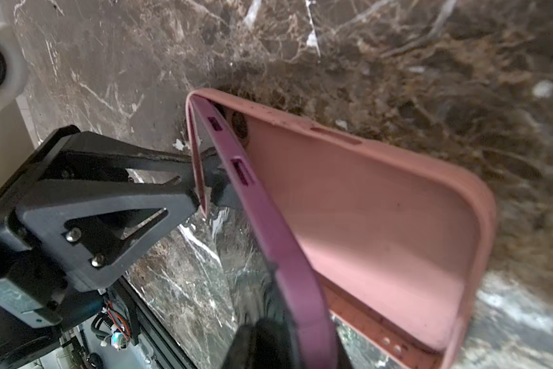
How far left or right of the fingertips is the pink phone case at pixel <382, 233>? right: 3.6 centimeters
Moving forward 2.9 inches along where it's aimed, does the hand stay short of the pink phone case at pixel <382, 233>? nope
